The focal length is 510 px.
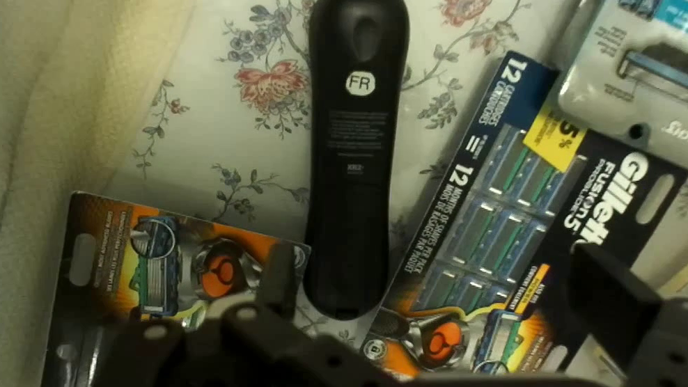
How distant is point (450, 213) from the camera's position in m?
0.29

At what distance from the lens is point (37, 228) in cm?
26.1

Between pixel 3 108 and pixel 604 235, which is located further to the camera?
pixel 604 235

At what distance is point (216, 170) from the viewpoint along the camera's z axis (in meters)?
0.30

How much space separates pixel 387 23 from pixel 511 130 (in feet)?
0.29

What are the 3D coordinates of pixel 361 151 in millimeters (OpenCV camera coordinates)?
(9, -22, 271)

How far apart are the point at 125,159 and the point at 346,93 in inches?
5.27

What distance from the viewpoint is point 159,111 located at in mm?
285

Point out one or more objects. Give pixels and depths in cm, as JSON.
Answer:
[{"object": "remote", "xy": [356, 146], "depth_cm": 27.0}]

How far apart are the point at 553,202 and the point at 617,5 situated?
106mm

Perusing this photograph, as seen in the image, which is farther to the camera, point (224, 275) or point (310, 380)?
point (224, 275)

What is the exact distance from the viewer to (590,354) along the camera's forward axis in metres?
0.33

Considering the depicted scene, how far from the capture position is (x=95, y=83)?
0.27 meters

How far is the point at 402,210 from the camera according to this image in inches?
12.29

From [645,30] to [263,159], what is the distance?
204mm

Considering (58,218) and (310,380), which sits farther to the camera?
(58,218)

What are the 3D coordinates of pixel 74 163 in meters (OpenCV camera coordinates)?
(-0.144, -0.016, 0.271)

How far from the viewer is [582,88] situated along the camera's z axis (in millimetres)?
250
